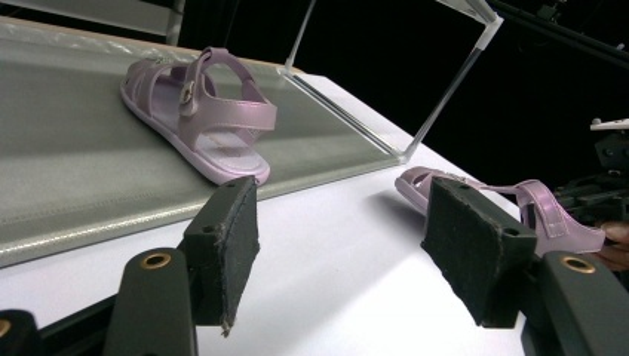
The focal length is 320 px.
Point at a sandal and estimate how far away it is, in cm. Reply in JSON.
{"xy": [212, 126], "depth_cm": 20.9}
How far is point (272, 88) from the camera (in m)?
0.45
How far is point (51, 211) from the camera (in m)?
0.16
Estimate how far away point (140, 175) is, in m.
0.21
